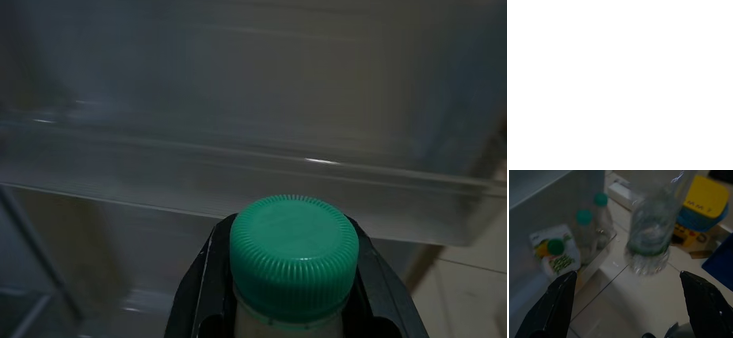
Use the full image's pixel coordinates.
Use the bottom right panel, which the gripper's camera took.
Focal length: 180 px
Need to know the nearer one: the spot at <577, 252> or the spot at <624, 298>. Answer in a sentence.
Between the spot at <577, 252> and the spot at <624, 298>, the one closer to the camera is the spot at <577, 252>.
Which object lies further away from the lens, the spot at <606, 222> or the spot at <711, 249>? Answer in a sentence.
Of the two, the spot at <606, 222> and the spot at <711, 249>, the farther is the spot at <711, 249>.
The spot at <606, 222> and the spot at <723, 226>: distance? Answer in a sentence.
In the real scene, the spot at <606, 222> and the spot at <723, 226> are separated by 78.4 centimeters, point to point.
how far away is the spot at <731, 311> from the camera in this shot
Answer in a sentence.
Relative to the camera, the spot at <731, 311> sits at a depth of 7.4 centimeters.
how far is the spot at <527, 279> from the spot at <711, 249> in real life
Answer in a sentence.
The Euclidean distance from the spot at <711, 249> to the spot at <527, 279> measures 94.2 centimeters.
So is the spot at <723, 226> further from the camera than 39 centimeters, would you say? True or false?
True.
